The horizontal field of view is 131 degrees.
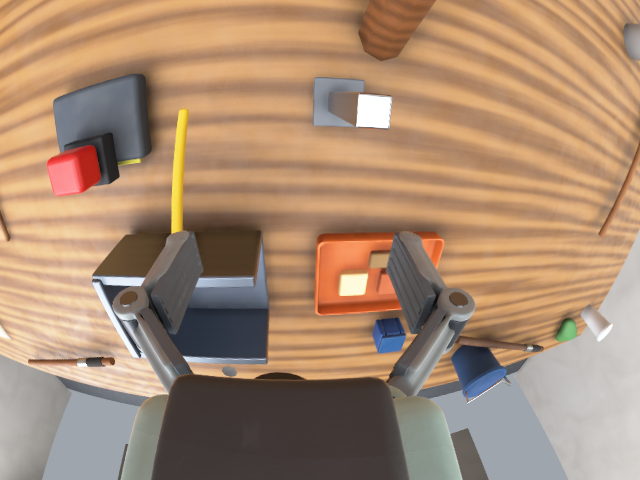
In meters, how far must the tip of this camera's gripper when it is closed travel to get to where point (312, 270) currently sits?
0.264

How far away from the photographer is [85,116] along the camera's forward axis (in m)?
0.220

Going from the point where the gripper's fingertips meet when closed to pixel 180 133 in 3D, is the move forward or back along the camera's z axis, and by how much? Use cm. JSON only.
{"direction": "forward", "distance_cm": 9.3}

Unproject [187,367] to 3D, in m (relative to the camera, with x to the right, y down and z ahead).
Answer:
(-0.040, 0.038, 0.071)

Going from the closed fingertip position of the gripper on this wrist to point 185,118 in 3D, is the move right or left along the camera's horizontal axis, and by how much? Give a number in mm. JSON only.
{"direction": "left", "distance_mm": 117}

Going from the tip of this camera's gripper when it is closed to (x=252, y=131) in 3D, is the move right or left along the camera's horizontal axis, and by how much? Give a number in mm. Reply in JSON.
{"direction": "left", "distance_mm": 63}

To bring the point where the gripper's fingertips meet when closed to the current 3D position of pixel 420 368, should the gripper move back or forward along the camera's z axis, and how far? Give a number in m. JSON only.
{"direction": "back", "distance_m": 0.059}

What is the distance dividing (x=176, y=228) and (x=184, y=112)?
0.113m

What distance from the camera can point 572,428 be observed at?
144.3cm

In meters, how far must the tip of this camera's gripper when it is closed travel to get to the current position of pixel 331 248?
0.244

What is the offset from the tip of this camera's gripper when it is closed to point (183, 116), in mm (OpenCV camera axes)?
(-119, -124, 93)

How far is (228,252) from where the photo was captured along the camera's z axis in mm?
297

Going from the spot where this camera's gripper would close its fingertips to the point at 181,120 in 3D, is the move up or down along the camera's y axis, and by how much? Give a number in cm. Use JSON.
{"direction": "up", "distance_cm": 12.0}

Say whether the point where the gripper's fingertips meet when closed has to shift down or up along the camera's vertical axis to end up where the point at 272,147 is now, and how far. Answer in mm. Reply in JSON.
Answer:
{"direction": "up", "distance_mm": 111}

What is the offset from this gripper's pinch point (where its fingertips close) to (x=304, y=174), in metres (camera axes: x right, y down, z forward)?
(-0.006, -0.083, 0.189)

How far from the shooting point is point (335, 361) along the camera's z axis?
518mm

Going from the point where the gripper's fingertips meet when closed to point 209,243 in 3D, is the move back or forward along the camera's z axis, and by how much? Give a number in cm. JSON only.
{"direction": "forward", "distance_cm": 17.6}

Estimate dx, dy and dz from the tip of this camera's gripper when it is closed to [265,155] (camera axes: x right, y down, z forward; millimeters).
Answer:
(-50, -103, 172)
